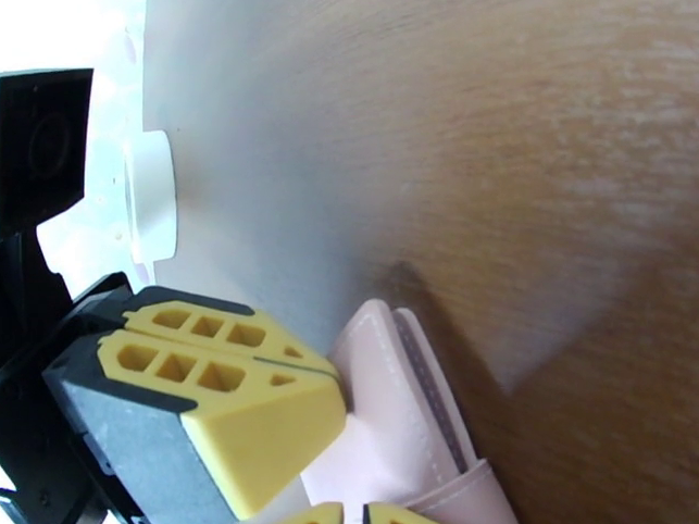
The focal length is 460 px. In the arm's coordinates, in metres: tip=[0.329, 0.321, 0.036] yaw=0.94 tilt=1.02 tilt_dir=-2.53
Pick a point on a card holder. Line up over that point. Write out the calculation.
Card holder: pixel (404, 428)
Spot straight below the gripper: (400, 498)
Gap right in the picture ≈ -0.002 m
Gap up in the picture ≈ 0.017 m
Picture right, in the arm's axes = (cos(yaw), sin(yaw)) = (cos(0.94), sin(0.94)) = (0.590, 0.808)
Picture up, in the arm's axes = (-sin(yaw), cos(yaw)) = (-0.808, 0.590)
Move = gap right * picture right + gap up * picture up = -0.002 * (0.590, 0.808) + 0.017 * (-0.808, 0.590) = (-0.015, 0.008) m
Target = tip + move = (0.329, 0.321) + (-0.015, 0.008) = (0.314, 0.329) m
Length of the move = sqrt((-0.015)^2 + 0.008^2) = 0.017 m
Lined up before the move (within 0.02 m)? 0.017 < 0.02, so yes
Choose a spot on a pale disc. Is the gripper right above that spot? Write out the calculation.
Pale disc: pixel (152, 195)
Spot straight below the gripper: (400, 498)
Gap right in the picture ≈ -0.307 m
Gap up in the picture ≈ 0.066 m
Picture right, in the arm's axes = (cos(yaw), sin(yaw)) = (cos(0.94), sin(0.94)) = (0.590, 0.808)
Picture up, in the arm's axes = (-sin(yaw), cos(yaw)) = (-0.808, 0.590)
Move = gap right * picture right + gap up * picture up = -0.307 * (0.590, 0.808) + 0.066 * (-0.808, 0.590) = (-0.234, -0.209) m
Target = tip + move = (0.329, 0.321) + (-0.234, -0.209) = (0.095, 0.112) m
Length of the move = sqrt((-0.234)^2 + (-0.209)^2) = 0.314 m
Lined up (within 0.02 m)? 0.314 >= 0.02, so no
